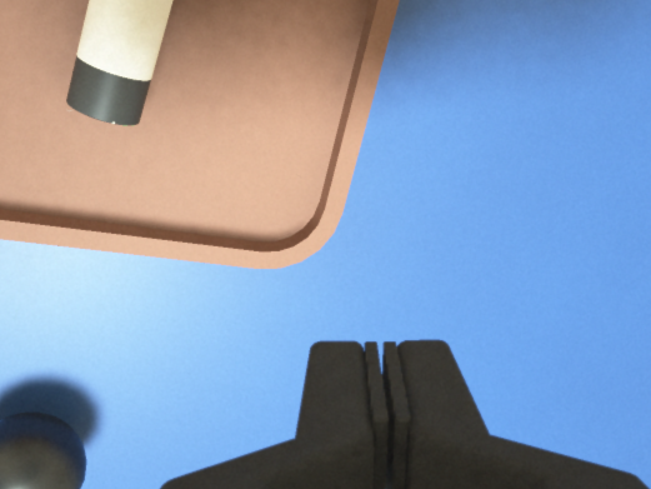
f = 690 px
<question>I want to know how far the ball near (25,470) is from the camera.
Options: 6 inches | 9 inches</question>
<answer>9 inches</answer>
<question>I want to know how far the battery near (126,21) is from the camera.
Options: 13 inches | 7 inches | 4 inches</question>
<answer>7 inches</answer>
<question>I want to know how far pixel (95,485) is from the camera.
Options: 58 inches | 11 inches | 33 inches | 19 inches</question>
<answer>11 inches</answer>
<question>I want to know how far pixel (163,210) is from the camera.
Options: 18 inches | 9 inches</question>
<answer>9 inches</answer>
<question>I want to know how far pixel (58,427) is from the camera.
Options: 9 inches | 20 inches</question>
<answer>9 inches</answer>
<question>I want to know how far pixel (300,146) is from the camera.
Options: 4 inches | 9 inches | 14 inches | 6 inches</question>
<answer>9 inches</answer>
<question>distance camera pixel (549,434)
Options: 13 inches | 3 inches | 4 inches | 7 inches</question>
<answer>13 inches</answer>
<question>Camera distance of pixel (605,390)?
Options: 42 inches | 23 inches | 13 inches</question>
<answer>13 inches</answer>
